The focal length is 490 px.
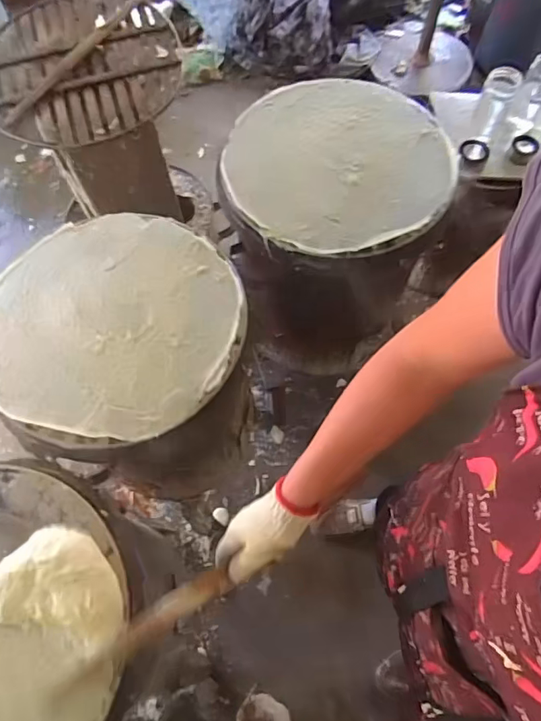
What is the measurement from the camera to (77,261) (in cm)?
77.2

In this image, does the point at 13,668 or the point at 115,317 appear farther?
the point at 115,317

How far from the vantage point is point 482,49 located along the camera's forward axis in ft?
7.441

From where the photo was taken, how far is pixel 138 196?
1.082 meters

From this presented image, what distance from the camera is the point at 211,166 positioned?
2059 millimetres

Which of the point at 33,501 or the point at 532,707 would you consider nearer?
the point at 532,707

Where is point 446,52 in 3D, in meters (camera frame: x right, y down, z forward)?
(0.784, -1.372, 2.279)

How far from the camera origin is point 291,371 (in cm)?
126.1

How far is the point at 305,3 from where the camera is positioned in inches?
85.29

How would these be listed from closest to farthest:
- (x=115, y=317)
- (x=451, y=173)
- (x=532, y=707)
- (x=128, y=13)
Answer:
(x=532, y=707) → (x=115, y=317) → (x=451, y=173) → (x=128, y=13)

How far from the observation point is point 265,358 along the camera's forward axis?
1.258 m

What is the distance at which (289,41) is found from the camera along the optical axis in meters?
2.156

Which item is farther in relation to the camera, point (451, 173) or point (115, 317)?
point (451, 173)

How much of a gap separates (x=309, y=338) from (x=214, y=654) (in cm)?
84.1

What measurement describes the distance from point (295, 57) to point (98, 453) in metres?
2.106

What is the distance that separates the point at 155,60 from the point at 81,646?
97.9 cm

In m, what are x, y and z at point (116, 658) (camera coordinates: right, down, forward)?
(-0.172, 0.334, 0.534)

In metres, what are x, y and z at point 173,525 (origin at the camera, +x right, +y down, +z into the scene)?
(-0.274, 0.467, 1.364)

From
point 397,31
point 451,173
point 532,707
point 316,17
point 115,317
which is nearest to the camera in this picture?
point 532,707

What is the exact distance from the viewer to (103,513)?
2.024 feet

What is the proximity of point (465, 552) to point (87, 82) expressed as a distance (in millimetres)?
997

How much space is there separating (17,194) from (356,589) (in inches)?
74.75

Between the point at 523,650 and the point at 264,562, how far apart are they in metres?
0.333
